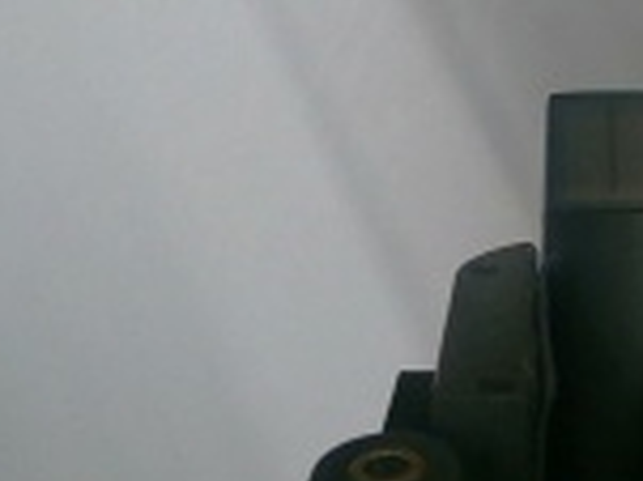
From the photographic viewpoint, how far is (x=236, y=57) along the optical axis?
1.056 ft

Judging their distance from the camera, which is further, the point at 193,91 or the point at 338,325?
the point at 193,91

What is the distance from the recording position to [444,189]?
0.302 meters

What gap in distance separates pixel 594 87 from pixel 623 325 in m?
0.230

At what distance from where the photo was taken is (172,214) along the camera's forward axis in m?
0.315

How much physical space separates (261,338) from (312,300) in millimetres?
20

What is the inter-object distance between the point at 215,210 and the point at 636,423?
0.238m

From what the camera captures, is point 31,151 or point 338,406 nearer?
point 338,406

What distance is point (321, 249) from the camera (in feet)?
0.999

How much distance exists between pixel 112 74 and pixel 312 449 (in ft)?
0.453

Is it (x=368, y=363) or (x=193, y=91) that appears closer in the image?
(x=368, y=363)

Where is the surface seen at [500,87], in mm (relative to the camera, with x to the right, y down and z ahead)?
(59, -51, 305)

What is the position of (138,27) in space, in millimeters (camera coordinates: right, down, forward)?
(-56, -69, 329)

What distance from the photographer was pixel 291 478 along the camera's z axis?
0.292 metres

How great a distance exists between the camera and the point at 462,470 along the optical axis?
6.9cm

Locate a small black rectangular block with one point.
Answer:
(615, 176)

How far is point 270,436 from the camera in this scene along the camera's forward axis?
29.6 cm

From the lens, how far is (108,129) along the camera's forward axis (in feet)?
1.063
